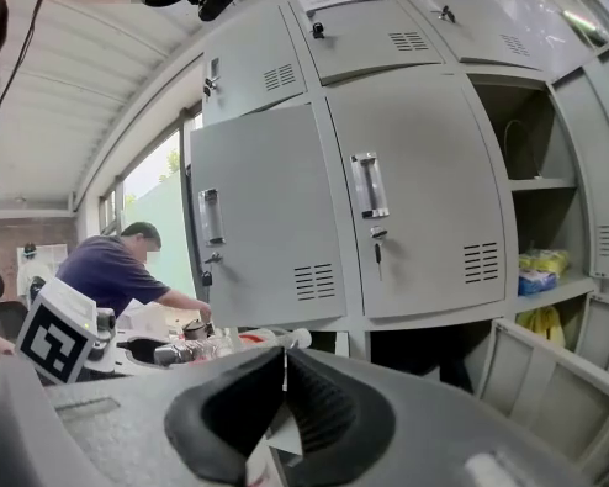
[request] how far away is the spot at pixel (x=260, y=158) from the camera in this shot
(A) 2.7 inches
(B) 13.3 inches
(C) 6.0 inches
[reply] (B) 13.3 inches
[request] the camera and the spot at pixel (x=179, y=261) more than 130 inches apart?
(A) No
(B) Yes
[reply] (A) No
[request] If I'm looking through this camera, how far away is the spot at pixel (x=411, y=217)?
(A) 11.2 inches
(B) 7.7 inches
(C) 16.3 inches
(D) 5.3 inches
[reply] (A) 11.2 inches
